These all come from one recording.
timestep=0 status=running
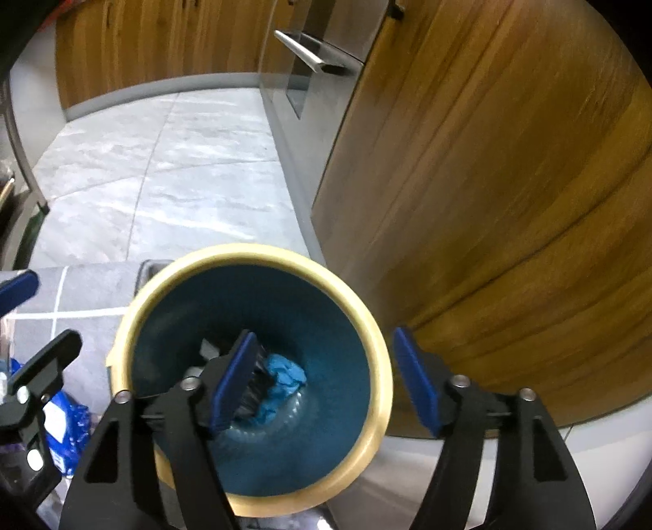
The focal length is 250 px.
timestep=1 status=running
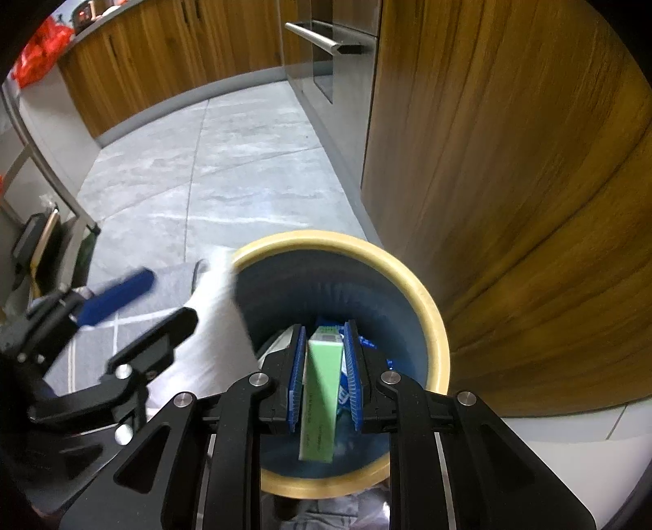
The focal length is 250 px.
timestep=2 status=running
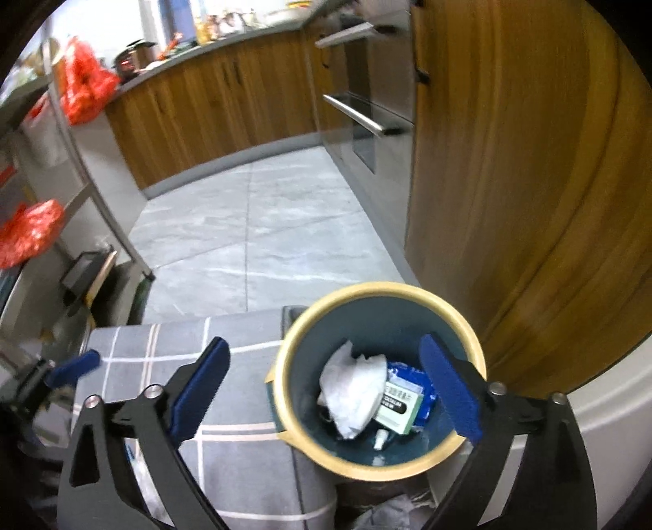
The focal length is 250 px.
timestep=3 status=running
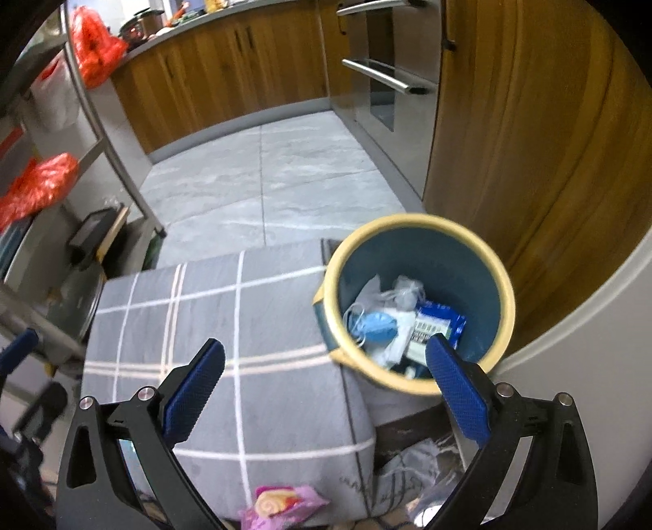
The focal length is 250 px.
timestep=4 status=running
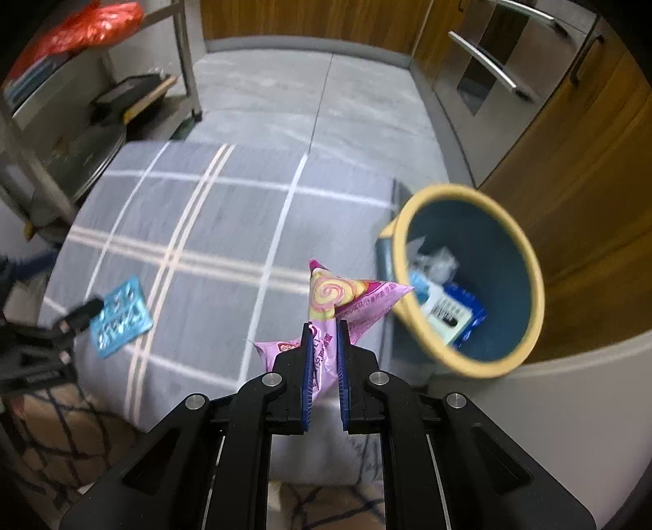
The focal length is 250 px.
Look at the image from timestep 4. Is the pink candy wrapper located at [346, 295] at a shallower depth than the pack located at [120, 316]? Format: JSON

{"estimate": true}

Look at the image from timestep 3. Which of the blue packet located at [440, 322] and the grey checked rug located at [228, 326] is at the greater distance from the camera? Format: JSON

{"estimate": "blue packet"}

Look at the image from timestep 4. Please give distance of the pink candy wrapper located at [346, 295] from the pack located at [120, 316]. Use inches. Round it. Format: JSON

{"estimate_in": 11}

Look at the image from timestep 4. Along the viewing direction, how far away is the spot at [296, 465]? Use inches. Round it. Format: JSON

{"estimate_in": 8}

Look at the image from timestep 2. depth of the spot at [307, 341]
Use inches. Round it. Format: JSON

{"estimate_in": 13}

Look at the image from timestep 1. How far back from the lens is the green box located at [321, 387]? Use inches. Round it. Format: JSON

{"estimate_in": 4}

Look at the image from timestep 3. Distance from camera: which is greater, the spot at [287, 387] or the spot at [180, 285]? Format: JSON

{"estimate": "spot at [180, 285]"}

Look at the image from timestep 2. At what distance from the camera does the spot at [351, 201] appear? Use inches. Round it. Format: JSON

{"estimate_in": 38}

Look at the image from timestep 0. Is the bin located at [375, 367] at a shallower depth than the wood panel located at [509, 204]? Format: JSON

{"estimate": false}

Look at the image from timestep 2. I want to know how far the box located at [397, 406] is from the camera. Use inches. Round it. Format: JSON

{"estimate_in": 13}

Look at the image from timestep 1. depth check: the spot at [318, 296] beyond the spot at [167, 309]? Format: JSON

{"estimate": true}

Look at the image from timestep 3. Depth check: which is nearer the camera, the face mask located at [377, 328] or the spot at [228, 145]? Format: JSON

{"estimate": "face mask located at [377, 328]"}

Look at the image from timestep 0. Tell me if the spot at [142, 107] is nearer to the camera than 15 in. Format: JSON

{"estimate": false}

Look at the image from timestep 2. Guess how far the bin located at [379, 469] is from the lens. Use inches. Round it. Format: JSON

{"estimate_in": 8}

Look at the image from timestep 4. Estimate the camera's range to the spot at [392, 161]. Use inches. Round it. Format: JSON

{"estimate_in": 27}

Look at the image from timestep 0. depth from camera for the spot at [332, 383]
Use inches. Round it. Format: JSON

{"estimate_in": 12}

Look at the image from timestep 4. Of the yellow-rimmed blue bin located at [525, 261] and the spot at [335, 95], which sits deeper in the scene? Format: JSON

{"estimate": "spot at [335, 95]"}

